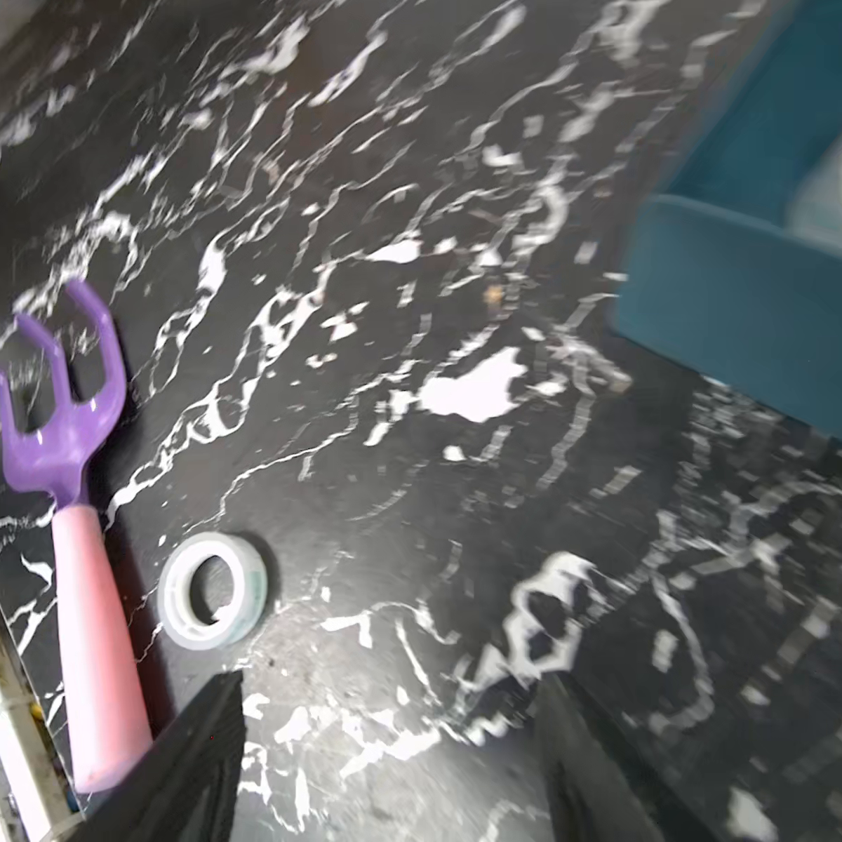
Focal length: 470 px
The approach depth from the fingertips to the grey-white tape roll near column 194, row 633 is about 6.5 centimetres.
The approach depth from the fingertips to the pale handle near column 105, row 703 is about 4.7 centimetres.
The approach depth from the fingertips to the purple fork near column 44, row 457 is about 12.9 centimetres.
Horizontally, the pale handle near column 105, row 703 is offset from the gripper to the left.
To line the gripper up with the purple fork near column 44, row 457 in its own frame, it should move 16.5 centimetres to the left and 2.4 centimetres down.
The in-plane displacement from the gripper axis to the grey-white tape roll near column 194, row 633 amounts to 7.6 centimetres to the left and 5.8 centimetres down.
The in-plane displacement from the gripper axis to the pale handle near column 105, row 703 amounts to 10.5 centimetres to the left and 7.2 centimetres down.
